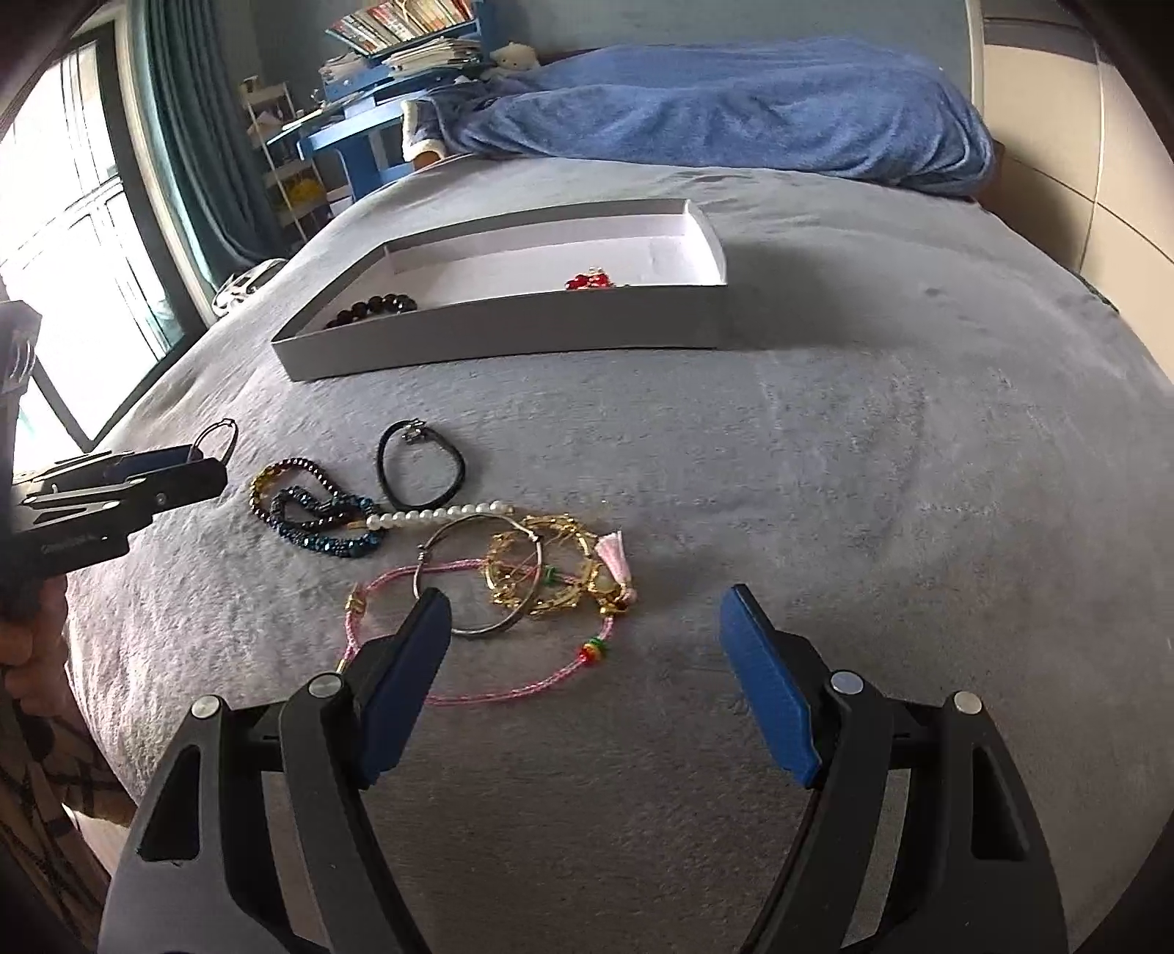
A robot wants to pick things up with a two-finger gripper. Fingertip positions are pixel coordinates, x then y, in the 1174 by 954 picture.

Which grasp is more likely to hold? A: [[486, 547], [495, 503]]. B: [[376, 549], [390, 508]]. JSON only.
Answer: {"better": "B", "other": "slips"}

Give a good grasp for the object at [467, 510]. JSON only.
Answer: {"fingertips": [[398, 562], [404, 494]]}

